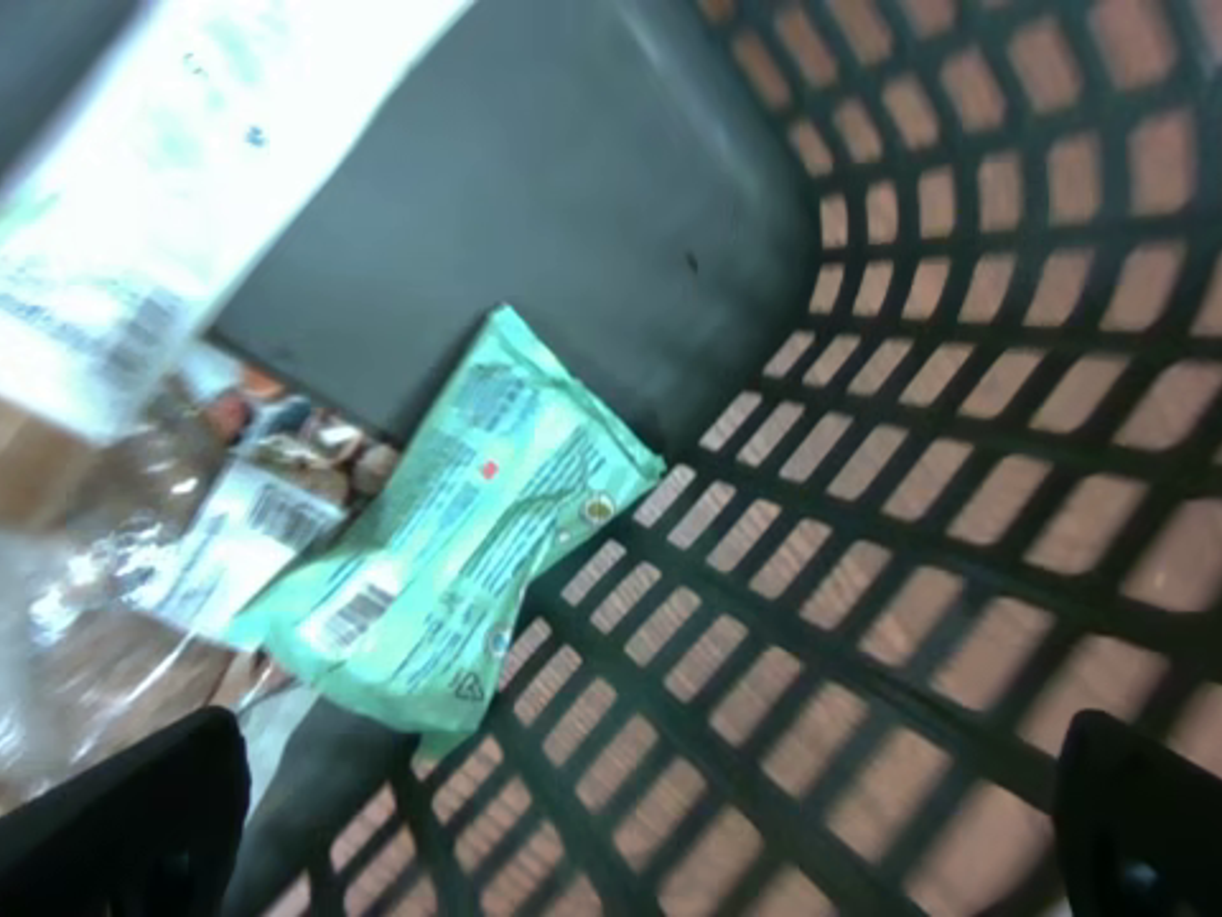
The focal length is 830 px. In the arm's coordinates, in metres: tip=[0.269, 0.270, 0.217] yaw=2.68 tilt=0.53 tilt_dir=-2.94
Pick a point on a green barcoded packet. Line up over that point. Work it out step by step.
Green barcoded packet: pixel (469, 520)
Going straight down, the gripper lands at: (394, 496)
Gap right in the image ~ 0.022 m
Gap up in the image ~ -0.008 m
Image right, in the arm's axes = (cos(yaw), sin(yaw)) = (cos(2.68), sin(2.68)) = (-0.895, 0.445)
Image up, in the arm's axes = (-sin(yaw), cos(yaw)) = (-0.445, -0.895)
Move = gap right * image right + gap up * image up = 0.022 * (-0.895, 0.445) + (-0.008) * (-0.445, -0.895) = (-0.016, 0.017) m
Target = tip + move = (0.269, 0.270) + (-0.016, 0.017) = (0.253, 0.287) m
Distance to move = sqrt((-0.016)**2 + 0.017**2) = 0.023 m
Lined up before moving (within 0.02 m)? 0.023 >= 0.02, so no
